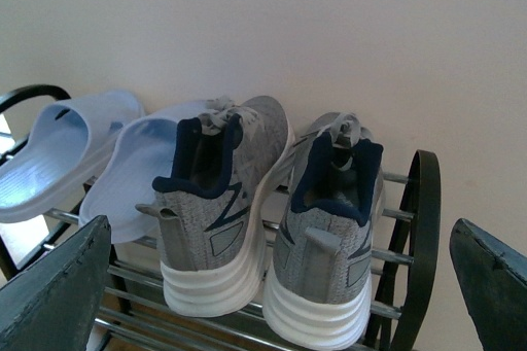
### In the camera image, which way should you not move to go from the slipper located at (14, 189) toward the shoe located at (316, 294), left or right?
left

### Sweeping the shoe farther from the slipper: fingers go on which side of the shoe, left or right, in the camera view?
left

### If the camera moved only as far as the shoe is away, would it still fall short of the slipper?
yes

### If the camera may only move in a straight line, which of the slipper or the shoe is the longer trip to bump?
the slipper

